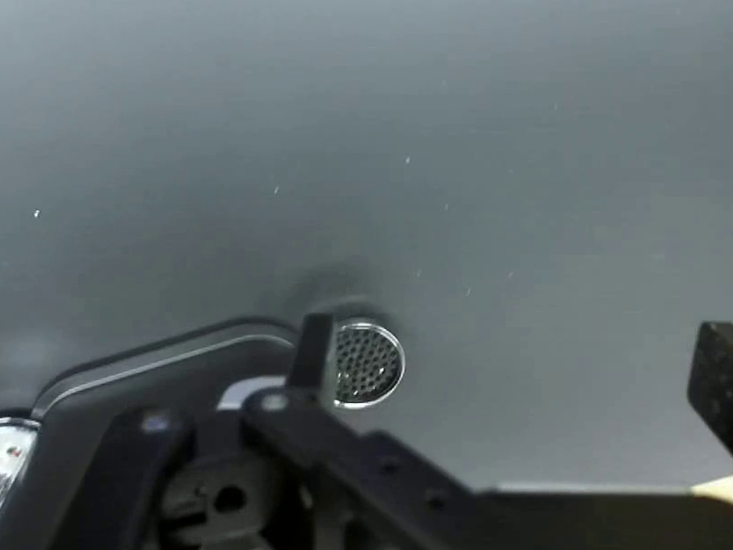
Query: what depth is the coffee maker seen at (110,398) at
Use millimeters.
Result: It's about 612 mm away.
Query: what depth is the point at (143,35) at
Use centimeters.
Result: It's roughly 52.8 cm from the lens.
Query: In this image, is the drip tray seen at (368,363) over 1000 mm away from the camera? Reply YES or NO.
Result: NO
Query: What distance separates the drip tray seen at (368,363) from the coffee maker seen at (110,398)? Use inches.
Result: Estimated: 9.3 in.
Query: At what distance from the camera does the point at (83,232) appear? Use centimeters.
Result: Roughly 58.1 cm from the viewpoint.
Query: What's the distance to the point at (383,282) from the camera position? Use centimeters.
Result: Close to 64.5 cm.
